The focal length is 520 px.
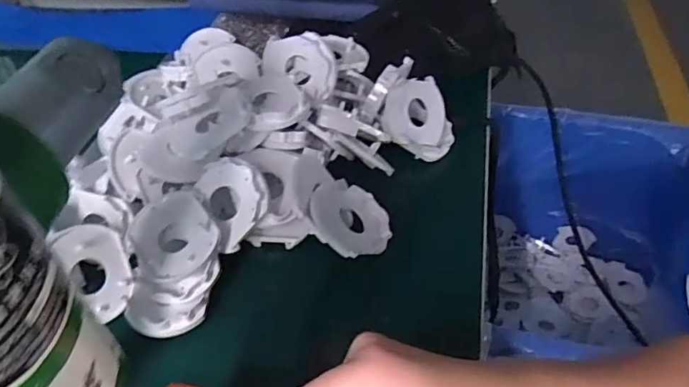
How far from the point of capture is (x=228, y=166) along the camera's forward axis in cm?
38.1

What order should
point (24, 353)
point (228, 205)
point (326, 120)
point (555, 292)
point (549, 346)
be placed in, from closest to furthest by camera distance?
point (24, 353) → point (228, 205) → point (326, 120) → point (549, 346) → point (555, 292)

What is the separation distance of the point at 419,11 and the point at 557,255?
589mm

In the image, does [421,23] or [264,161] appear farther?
[421,23]

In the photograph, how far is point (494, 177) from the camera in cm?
89.1

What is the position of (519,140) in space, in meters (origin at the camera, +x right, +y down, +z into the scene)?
(0.277, -0.085, 0.840)

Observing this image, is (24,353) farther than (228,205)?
No

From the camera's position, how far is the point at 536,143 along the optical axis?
0.84 meters

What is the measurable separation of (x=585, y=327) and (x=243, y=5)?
0.69m

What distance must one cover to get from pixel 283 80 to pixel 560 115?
0.53 meters

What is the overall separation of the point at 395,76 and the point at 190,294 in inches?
9.77

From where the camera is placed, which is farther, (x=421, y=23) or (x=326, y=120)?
(x=421, y=23)

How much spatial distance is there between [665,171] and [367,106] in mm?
582

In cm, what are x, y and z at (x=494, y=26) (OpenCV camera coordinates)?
(16.2, -18.3, 57.5)

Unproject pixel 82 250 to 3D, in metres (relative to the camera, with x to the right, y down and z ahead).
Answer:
(-0.185, 0.040, 0.356)

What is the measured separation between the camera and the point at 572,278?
90.7 centimetres

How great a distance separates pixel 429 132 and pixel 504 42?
0.564ft

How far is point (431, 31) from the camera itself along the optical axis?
55.2cm

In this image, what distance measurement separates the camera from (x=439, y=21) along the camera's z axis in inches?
21.78

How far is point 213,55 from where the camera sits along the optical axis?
1.482ft

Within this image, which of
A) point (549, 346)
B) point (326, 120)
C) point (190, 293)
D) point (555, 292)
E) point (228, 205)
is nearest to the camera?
point (190, 293)

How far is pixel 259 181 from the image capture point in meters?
0.38

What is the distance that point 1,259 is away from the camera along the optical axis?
0.09 meters
